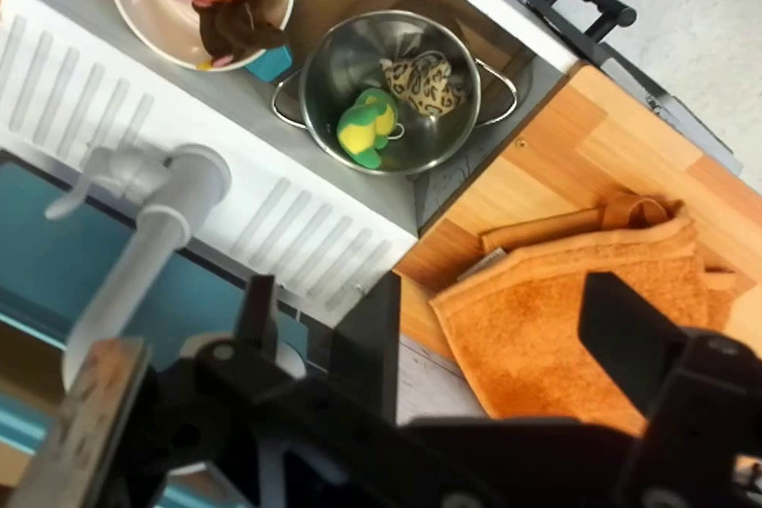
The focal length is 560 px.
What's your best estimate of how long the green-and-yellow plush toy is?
0.059 metres

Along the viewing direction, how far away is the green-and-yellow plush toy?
0.427 metres

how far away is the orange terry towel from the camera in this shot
0.434 metres

